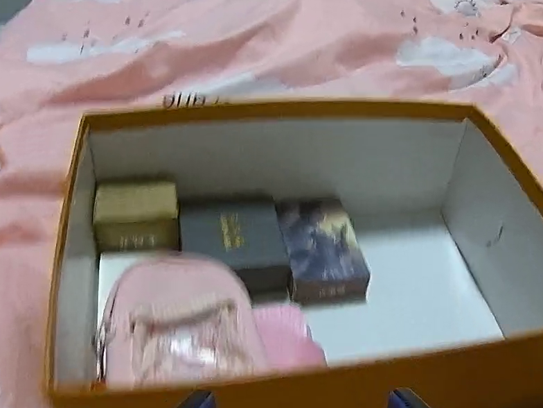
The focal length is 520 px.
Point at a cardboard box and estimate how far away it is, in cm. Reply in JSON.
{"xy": [132, 216], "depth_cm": 33.0}
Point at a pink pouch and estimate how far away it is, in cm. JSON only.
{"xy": [179, 316], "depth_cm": 26.7}
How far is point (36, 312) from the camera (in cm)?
25.9
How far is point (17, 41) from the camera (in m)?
0.649
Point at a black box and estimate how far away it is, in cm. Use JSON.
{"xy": [236, 231], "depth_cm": 36.6}
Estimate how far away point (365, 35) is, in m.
0.641
